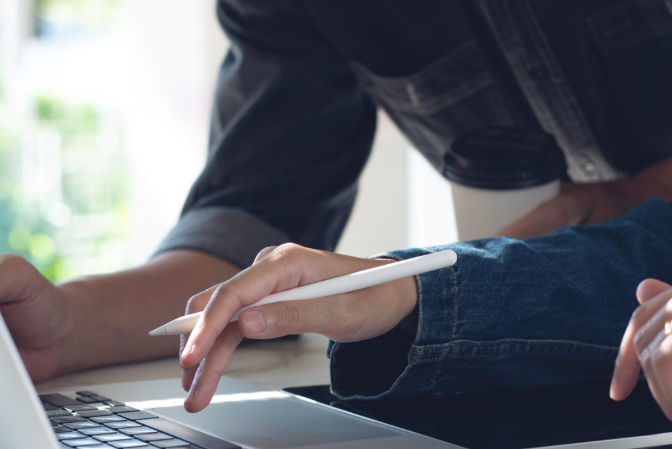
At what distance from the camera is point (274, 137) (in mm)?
1421

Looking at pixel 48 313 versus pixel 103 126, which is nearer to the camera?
pixel 48 313

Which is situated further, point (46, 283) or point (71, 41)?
point (71, 41)

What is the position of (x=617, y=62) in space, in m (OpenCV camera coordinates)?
(0.33, -0.19, 1.37)

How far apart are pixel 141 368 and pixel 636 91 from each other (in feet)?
2.20

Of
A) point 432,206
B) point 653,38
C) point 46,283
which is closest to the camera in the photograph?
point 46,283

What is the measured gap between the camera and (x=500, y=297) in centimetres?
89

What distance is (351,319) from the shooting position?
33.5 inches

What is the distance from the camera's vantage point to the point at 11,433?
0.60m

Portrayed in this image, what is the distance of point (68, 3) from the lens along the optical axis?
20.8ft

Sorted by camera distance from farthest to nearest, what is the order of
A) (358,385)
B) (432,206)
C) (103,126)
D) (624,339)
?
(103,126) → (432,206) → (358,385) → (624,339)

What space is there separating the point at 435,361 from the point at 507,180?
30cm

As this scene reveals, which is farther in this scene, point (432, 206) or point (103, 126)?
point (103, 126)

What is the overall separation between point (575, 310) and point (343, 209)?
625mm

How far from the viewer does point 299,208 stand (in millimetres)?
1427

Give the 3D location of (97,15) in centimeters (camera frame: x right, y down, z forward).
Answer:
(-129, -113, 639)

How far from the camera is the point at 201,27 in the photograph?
10.8 ft

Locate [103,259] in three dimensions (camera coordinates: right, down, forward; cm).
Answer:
(-107, 16, 537)

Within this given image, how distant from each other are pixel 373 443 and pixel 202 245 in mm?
570

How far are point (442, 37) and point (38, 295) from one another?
0.63m

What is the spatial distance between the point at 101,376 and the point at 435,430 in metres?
0.38

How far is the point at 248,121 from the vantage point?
4.68 feet

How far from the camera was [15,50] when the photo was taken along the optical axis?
230 inches
